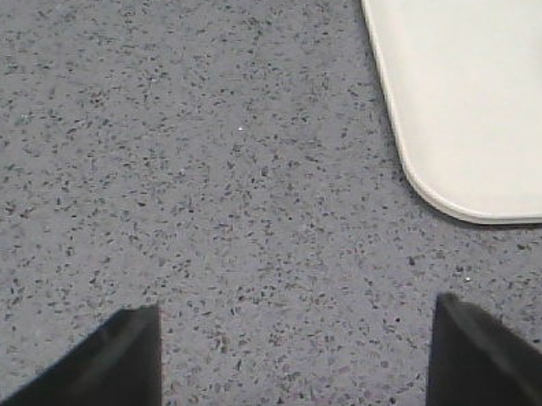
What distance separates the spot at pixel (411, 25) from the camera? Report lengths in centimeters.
Estimated at 36.3 cm.
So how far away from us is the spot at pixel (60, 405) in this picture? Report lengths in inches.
Somewhere near 3.2 in.
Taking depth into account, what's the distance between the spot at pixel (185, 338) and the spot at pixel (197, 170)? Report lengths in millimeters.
79 mm or so.
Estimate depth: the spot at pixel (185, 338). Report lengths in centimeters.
The camera is 25.2 cm from the spot at pixel (185, 338).
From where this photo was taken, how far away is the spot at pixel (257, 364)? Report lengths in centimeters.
Somewhere near 24.8 cm.
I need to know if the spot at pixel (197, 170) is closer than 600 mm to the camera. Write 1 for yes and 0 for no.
1
